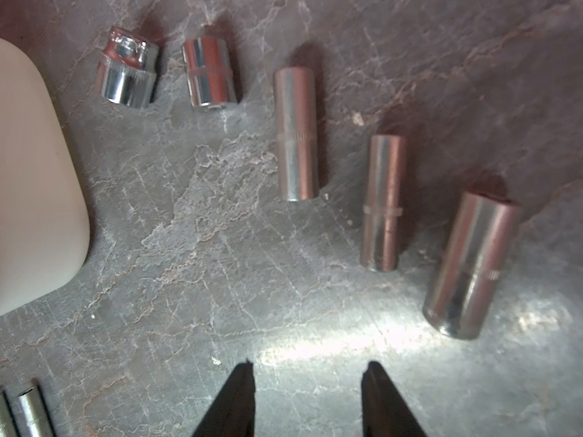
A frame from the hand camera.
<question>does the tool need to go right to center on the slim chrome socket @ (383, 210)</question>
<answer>yes</answer>
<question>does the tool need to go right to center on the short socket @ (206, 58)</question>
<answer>no</answer>
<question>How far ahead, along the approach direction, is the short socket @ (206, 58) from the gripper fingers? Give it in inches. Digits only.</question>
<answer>3.1</answer>
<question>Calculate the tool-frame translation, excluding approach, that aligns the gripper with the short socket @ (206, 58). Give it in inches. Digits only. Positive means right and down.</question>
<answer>(-1.6, -3.1)</answer>
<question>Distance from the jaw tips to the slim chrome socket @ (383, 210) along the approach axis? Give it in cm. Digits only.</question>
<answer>4.1</answer>
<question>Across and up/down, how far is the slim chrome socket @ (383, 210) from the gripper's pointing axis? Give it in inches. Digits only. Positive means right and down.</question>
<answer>(1.1, -1.3)</answer>
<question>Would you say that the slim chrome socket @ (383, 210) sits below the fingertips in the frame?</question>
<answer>no</answer>
